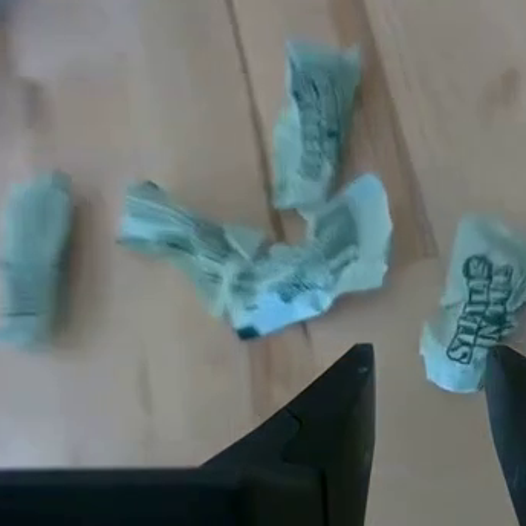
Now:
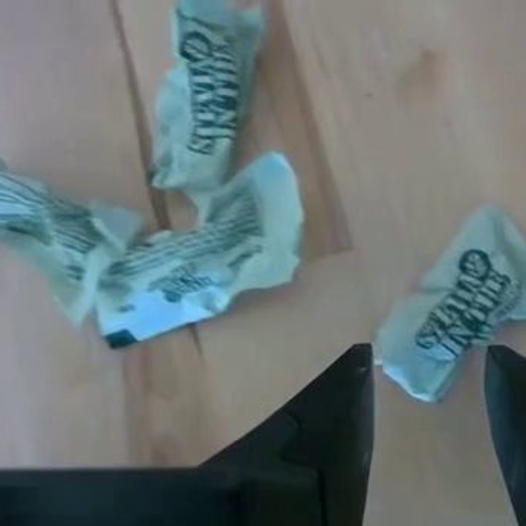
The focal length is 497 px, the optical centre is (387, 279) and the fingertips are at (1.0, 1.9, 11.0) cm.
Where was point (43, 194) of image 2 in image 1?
[191, 218]
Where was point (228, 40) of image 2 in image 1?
[331, 80]
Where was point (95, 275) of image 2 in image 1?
[229, 281]
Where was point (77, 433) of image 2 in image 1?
[215, 405]
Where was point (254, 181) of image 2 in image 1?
[352, 198]
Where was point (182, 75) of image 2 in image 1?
[294, 114]
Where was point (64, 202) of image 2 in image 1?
[206, 223]
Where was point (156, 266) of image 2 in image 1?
[274, 273]
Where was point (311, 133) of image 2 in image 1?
[401, 153]
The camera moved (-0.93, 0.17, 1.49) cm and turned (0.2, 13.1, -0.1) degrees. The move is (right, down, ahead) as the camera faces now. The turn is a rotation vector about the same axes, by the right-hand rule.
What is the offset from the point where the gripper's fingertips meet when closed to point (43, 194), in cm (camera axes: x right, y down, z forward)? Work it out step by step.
Match in image 1: (191, 218)
Lens distortion: small
With the camera's turn undone = (191, 218) rotated by (-0.2, -13.1, 0.1) degrees = (44, 211)
Shift in y = 211 - 194 = 17 px
Pixels from centre = 211 - 279 = -68 px
Depth = (focal length · move down - pixels from centre · move ahead) / shift = (497 · 0.17 - (-68) · 1.49) / 17 = (84.49 - (-101.32)) / 17 = 185.81 / 17 = 10.9 cm
Right of the camera = (x - centre x) · depth / focal length = (43 - 387) · 10.9 / 497 = -7.5 cm
Down from the camera = (y - centre y) · depth / focal length = (194 - 279) · 10.9 / 497 = -1.9 cm
From the fingertips = (right, down, depth) - fingertips = (-7.5, -1.9, 10.9) - (1.0, 1.9, 11.0) = (-8.5, -3.8, -0.1) cm
Between the fingers? no
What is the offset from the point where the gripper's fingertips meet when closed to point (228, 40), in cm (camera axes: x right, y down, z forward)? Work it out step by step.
Match in image 1: (331, 80)
Lens distortion: small
With the camera's turn undone = (331, 80) rotated by (-0.2, -13.1, 0.1) degrees = (211, 71)
Shift in y = 71 - 40 = 31 px
Pixels from centre = 71 - 279 = -208 px
Depth = (focal length · move down - pixels from centre · move ahead) / shift = (497 · 0.17 - (-208) · 1.49) / 31 = (84.49 - (-309.92)) / 31 = 394.41 / 31 = 12.7 cm
Right of the camera = (x - centre x) · depth / focal length = (228 - 387) · 12.7 / 497 = -4.1 cm
Down from the camera = (y - centre y) · depth / focal length = (40 - 279) · 12.7 / 497 = -6.1 cm
From the fingertips = (right, down, depth) - fingertips = (-4.1, -6.1, 12.7) - (1.0, 1.9, 11.0) = (-5.1, -8.0, 1.7) cm
Between the fingers? no
